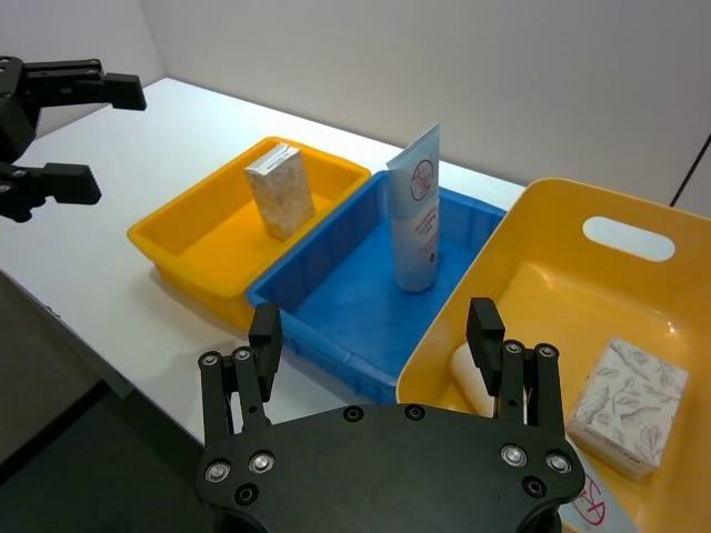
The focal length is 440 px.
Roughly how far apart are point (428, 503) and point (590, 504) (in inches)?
10.89

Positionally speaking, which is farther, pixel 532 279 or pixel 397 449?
pixel 532 279

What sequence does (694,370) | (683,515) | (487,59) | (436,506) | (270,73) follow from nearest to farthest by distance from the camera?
1. (436,506)
2. (683,515)
3. (694,370)
4. (487,59)
5. (270,73)

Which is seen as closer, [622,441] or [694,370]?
[622,441]

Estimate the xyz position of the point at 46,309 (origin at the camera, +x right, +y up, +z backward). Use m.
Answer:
(-0.383, -0.055, -0.531)

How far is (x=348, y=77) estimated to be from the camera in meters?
0.655

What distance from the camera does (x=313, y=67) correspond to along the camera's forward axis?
680mm

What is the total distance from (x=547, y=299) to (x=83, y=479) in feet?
3.807

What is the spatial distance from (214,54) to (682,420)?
2.850 ft

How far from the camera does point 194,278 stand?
442 millimetres

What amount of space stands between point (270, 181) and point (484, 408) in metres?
0.321

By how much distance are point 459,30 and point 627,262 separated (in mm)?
317

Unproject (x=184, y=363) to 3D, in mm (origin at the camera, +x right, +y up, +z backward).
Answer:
(-182, -104, -458)

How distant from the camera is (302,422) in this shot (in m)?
0.119

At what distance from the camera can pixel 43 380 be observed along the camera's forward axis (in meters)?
1.095

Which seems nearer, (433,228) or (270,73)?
(433,228)

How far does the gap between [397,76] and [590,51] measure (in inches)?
9.74

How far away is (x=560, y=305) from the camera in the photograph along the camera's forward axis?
463mm

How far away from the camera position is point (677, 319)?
1.405ft

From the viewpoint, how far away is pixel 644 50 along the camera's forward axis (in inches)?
16.17

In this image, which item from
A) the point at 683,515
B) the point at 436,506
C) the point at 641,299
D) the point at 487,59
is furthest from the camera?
the point at 487,59

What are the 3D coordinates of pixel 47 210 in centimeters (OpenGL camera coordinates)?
(-47.3, 8.3, -65.8)

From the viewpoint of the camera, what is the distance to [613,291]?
461 mm
